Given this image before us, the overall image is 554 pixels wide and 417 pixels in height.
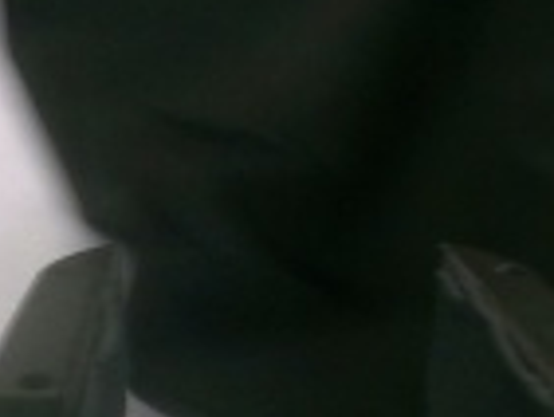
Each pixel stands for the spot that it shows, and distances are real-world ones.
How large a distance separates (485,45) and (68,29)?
100mm

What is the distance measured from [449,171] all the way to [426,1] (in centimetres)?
4.7

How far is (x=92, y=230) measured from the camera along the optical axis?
0.159 metres

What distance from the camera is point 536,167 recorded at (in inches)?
7.61

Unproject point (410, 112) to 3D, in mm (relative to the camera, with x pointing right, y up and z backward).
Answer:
(29, 21, -195)

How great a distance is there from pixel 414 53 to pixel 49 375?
5.85 inches

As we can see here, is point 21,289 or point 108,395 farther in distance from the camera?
point 21,289

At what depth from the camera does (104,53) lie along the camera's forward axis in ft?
0.605

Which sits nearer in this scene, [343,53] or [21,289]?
[21,289]

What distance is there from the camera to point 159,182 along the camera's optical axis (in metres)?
0.164

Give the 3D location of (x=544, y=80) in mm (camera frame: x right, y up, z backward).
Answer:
(63, 30, -213)

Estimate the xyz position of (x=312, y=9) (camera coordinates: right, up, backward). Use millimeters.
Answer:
(8, 46, -202)

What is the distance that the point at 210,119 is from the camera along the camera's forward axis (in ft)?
0.574

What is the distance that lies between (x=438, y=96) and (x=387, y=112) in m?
0.017

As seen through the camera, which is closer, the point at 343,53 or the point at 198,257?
the point at 198,257

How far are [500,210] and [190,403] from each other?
0.085 m

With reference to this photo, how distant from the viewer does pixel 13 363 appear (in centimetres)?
7.4

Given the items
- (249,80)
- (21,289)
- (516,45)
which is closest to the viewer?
(21,289)

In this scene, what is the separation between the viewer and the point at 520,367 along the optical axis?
0.262 ft

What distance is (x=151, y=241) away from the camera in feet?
0.509

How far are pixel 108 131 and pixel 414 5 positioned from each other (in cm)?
8.3

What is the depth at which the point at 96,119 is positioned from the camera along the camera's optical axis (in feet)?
0.568

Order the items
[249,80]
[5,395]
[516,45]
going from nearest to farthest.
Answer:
[5,395]
[249,80]
[516,45]
